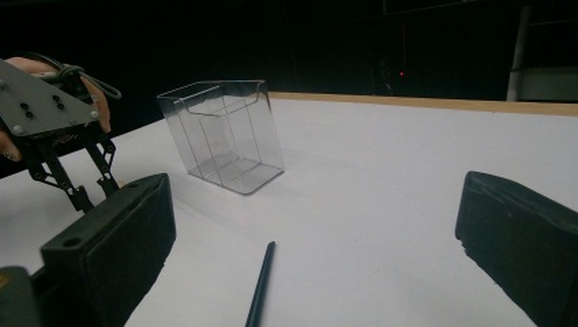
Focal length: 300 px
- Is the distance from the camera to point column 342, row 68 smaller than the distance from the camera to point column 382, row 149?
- no
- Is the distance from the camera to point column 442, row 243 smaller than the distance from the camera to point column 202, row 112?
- yes
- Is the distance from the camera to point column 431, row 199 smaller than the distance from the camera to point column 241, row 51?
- yes
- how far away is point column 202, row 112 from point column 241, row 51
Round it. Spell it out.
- one hundred eighteen centimetres
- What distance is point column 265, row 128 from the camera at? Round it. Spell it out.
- thirty centimetres
